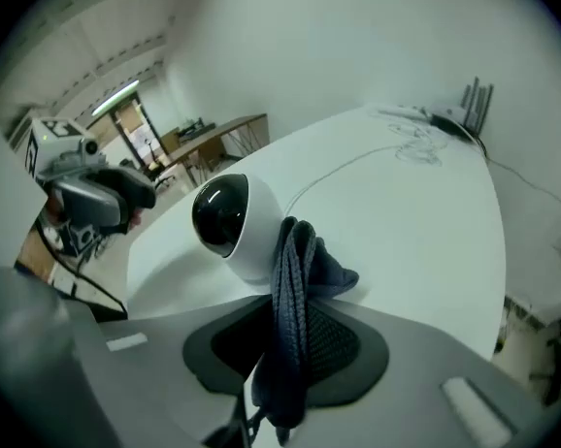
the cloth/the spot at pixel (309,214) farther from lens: The spot at pixel (309,214)
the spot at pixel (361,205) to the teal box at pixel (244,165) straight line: Not visible
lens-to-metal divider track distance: No metal divider track in this image
